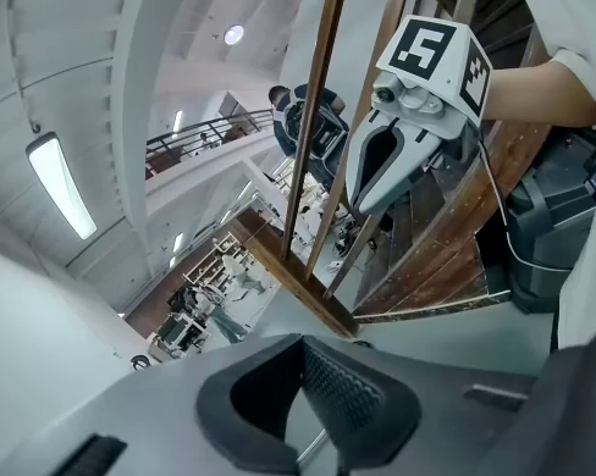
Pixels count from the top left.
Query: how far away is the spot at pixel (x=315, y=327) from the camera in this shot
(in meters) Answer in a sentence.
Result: In this image, the depth of the spot at pixel (x=315, y=327) is roughly 1.803 meters.
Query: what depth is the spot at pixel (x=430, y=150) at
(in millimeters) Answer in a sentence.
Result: Looking through the camera, the spot at pixel (x=430, y=150) is about 135 millimeters away.
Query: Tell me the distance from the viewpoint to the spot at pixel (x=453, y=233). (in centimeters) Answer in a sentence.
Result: The spot at pixel (x=453, y=233) sits 67.1 centimeters from the camera.
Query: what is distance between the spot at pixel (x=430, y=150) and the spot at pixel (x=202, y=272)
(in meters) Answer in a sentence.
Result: A straight line from the spot at pixel (x=430, y=150) to the spot at pixel (x=202, y=272) would be 6.429 meters long.
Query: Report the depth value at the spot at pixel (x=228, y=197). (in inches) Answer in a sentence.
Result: From where the picture was taken, the spot at pixel (x=228, y=197) is about 198.0 inches away.
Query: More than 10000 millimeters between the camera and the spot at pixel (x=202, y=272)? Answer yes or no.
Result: no
